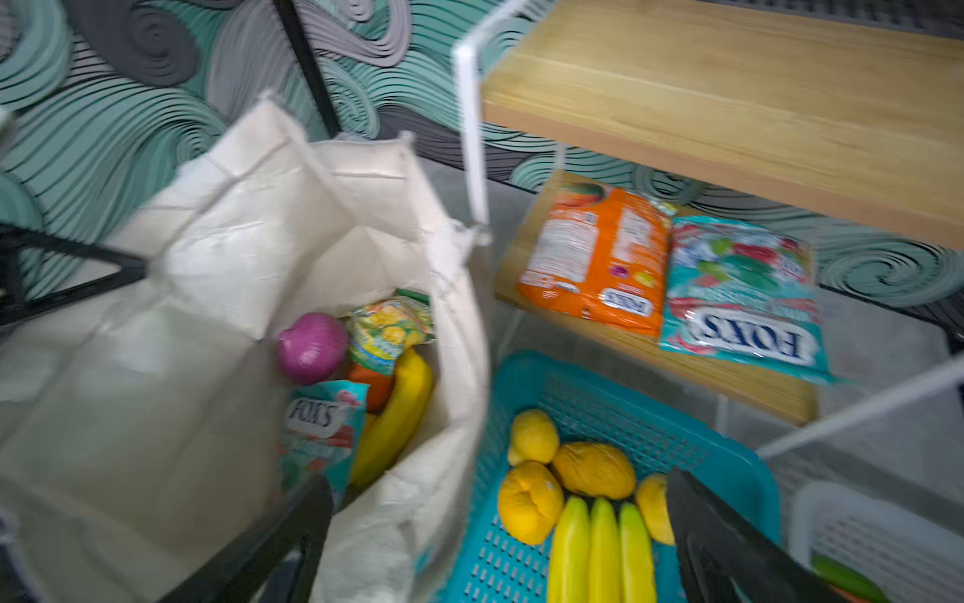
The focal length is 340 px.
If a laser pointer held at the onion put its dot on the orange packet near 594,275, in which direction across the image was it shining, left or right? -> right
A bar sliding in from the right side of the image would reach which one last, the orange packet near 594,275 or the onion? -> the onion
